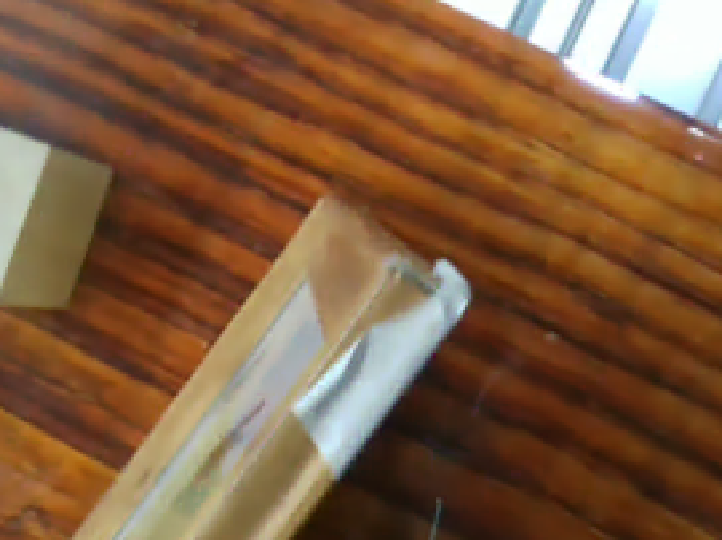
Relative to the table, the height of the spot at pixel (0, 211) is 6.1 cm.
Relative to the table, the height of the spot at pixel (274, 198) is 0.0 cm.
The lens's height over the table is 47.2 cm.
